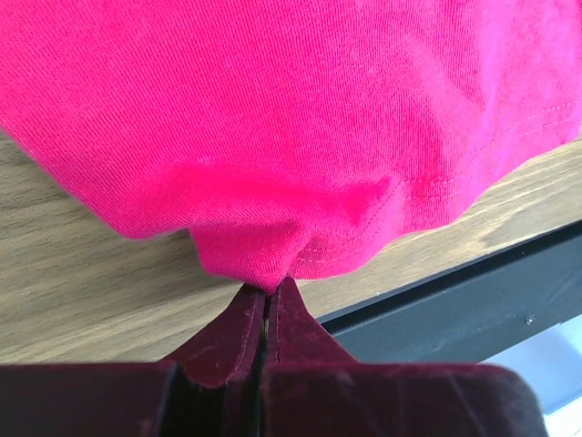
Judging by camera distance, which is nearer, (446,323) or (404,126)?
(404,126)

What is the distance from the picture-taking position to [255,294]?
11.9 cm

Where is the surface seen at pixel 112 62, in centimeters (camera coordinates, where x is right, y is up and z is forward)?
(-3.7, 3.2, 9.1)

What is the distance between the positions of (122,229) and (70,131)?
0.029 m

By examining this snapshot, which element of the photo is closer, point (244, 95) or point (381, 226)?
point (244, 95)

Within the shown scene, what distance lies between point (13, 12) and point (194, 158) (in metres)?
0.048

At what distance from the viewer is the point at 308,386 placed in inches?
1.25

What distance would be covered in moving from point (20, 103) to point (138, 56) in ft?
0.082

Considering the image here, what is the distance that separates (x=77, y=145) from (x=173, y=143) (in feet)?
0.072

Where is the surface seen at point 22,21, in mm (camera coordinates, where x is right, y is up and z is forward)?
(-49, 36, 79)

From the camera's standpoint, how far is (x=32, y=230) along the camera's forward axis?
0.345 ft

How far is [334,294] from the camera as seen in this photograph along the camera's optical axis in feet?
0.611

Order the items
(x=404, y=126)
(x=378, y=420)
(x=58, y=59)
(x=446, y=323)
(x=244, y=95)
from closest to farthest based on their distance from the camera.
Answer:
(x=378, y=420) → (x=58, y=59) → (x=244, y=95) → (x=404, y=126) → (x=446, y=323)

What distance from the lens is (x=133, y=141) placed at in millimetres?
102

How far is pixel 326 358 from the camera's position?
7.7cm

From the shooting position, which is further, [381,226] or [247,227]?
[381,226]

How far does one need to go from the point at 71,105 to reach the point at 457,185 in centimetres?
13.0

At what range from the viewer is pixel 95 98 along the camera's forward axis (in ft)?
0.305

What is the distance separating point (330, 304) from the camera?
0.191m

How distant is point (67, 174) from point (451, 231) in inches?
6.25

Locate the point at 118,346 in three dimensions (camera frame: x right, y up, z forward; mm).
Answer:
(-59, -44, 146)

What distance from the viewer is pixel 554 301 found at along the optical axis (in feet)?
1.078

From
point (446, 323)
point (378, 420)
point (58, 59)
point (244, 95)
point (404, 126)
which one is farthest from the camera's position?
point (446, 323)
